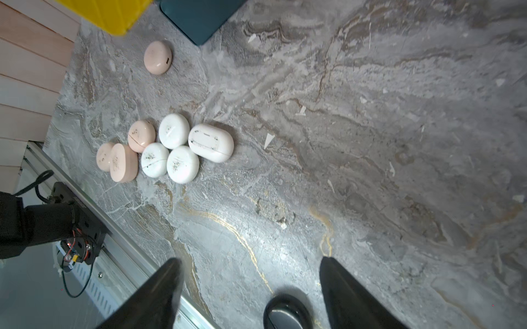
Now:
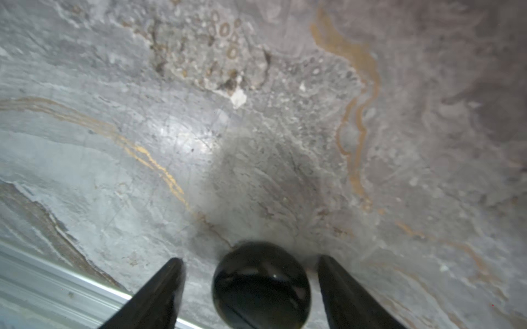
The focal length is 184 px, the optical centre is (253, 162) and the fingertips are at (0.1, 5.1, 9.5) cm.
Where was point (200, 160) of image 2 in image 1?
[266, 247]
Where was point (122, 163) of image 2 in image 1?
[234, 243]
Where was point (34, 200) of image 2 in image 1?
[189, 253]
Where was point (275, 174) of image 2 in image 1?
[297, 259]
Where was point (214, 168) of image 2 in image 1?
[271, 252]
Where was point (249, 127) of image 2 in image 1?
[287, 237]
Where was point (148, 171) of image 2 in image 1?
[243, 248]
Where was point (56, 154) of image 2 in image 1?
[208, 234]
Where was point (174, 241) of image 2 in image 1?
[247, 288]
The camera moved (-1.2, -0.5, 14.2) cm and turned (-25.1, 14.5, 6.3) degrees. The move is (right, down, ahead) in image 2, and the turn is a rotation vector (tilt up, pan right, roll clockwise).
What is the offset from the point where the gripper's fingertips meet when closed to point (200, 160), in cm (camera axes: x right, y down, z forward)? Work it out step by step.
Match in image 1: (266, 247)
Lens distortion: small
Without the rotation = (266, 247) rotated by (25.1, -14.5, -6.3) degrees = (224, 162)
Shift in x = 224 - 200 = 24 px
Pixels from centre = 224 - 253 = -29 px
Depth = (focal length · move right - pixels from centre · move ahead) / shift = (184 · (-1.2) - (-29) · 14.2) / 24 = (-220.8 - (-411.8)) / 24 = 191 / 24 = 8.0 cm
Right of the camera = (x - centre x) · depth / focal length = (200 - 253) · 8.0 / 184 = -2.3 cm
Down from the camera = (y - centre y) · depth / focal length = (160 - 162) · 8.0 / 184 = -0.1 cm
From the fingertips = (right, down, depth) - fingertips = (-2.3, -0.1, 8.0) - (0.1, 5.1, 9.5) = (-2.4, -5.2, -1.5) cm
Would the fingertips close on that exact spot? no
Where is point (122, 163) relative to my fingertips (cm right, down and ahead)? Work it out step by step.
Match in image 1: (234, 243)
Lens distortion: small
Without the rotation = (234, 243) rotated by (25.1, -14.5, -6.3) degrees = (193, 163)
Shift in x = 193 - 122 = 71 px
Pixels from centre = 193 - 253 = -60 px
Depth = (focal length · move right - pixels from centre · move ahead) / shift = (184 · (-1.2) - (-60) · 14.2) / 71 = (-220.8 - (-852)) / 71 = 631.2 / 71 = 8.9 cm
Right of the camera = (x - centre x) · depth / focal length = (122 - 253) · 8.9 / 184 = -6.3 cm
Down from the camera = (y - centre y) · depth / focal length = (163 - 162) · 8.9 / 184 = 0.0 cm
From the fingertips = (right, down, depth) - fingertips = (-6.3, 0.0, 8.9) - (0.1, 5.1, 9.5) = (-6.4, -5.1, -0.6) cm
Would the fingertips close on that exact spot? no
